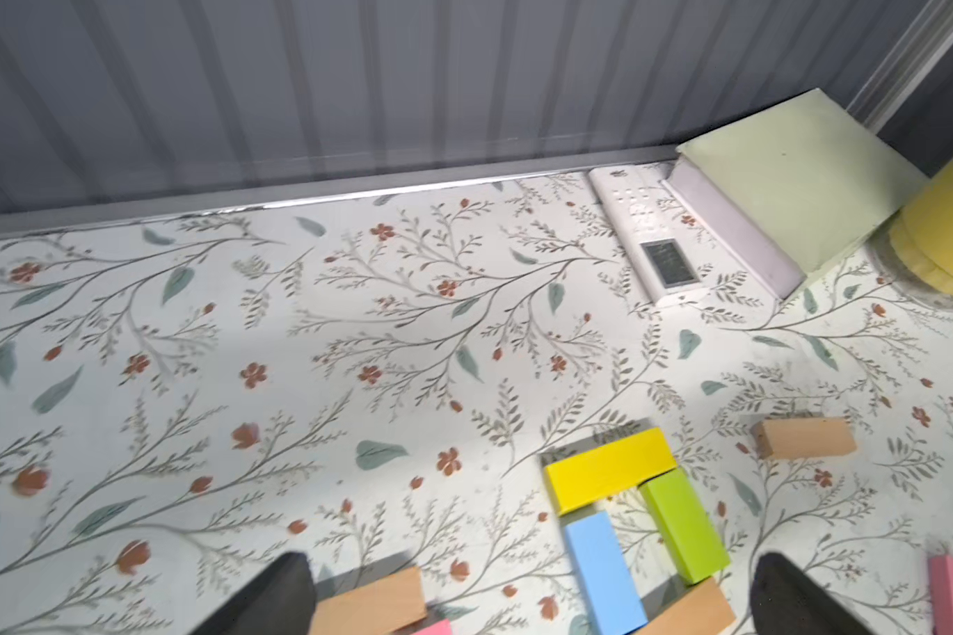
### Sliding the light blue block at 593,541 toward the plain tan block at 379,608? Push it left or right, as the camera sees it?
left

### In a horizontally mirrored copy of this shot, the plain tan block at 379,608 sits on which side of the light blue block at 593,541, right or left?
right

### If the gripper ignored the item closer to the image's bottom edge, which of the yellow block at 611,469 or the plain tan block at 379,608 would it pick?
the yellow block

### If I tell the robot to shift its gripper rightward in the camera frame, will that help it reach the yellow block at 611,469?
yes

